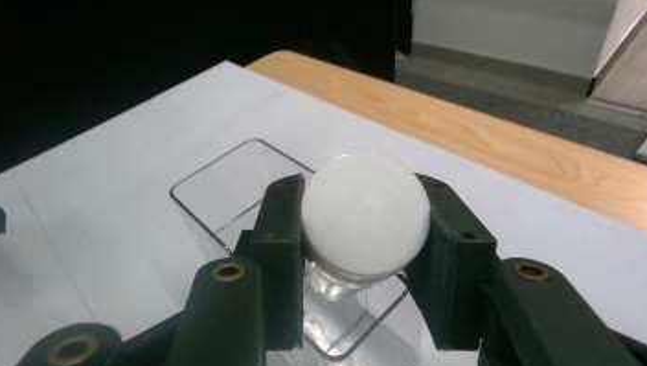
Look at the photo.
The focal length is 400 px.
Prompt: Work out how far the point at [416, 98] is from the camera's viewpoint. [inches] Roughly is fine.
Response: About 18 in from the camera.

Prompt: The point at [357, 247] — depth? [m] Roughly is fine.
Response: Looks like 0.08 m.

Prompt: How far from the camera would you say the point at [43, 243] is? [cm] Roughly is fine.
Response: Maybe 34 cm.

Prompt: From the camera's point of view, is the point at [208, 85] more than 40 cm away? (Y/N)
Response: Y.

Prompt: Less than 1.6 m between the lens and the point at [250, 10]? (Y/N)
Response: Y.

